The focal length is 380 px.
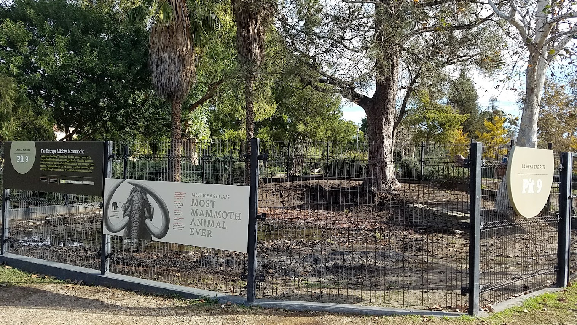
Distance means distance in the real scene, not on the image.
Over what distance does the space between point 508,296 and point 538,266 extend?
2.14 metres

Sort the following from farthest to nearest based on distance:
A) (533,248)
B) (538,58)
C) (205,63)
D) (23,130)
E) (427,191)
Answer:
(205,63) → (23,130) → (538,58) → (533,248) → (427,191)

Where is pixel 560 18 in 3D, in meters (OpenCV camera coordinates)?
(5.27, -2.80, 7.42)

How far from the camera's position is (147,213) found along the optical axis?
566cm

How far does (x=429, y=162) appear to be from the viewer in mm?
5180

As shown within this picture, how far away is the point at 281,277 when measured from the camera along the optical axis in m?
6.34

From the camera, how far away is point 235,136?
33125mm

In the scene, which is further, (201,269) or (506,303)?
(201,269)

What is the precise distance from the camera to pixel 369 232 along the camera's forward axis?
8.27m

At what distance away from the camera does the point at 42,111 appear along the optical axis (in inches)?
628

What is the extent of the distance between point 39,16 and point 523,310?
19923mm

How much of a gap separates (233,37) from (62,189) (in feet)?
47.5

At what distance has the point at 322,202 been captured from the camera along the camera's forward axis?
19.2 ft

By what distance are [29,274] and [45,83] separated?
1235 cm

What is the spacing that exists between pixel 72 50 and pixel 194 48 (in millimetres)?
5848

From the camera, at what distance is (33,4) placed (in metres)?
16.7

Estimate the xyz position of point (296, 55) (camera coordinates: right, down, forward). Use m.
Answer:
(0.27, -3.55, 12.66)

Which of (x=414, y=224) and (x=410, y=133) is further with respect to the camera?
(x=410, y=133)

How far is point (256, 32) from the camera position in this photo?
593 inches

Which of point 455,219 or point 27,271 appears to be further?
point 455,219

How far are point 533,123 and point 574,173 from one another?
2660 millimetres

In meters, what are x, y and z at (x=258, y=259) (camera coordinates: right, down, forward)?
(-0.57, 1.83, 7.24)

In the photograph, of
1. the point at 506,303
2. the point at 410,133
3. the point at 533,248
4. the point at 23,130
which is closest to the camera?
the point at 506,303
